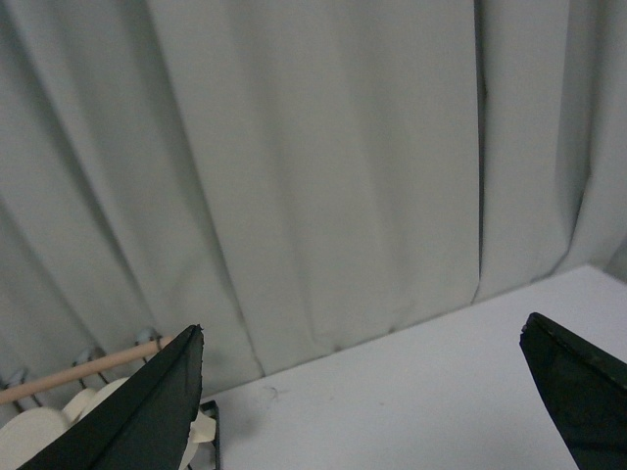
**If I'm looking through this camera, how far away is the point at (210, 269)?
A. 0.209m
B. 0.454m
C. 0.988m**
B

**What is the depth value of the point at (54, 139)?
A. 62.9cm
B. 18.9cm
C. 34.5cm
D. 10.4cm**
C

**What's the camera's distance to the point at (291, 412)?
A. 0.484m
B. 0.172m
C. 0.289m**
A

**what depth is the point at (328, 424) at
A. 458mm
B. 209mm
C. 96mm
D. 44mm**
A

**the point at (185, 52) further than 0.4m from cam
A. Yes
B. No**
B

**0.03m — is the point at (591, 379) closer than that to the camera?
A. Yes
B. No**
B

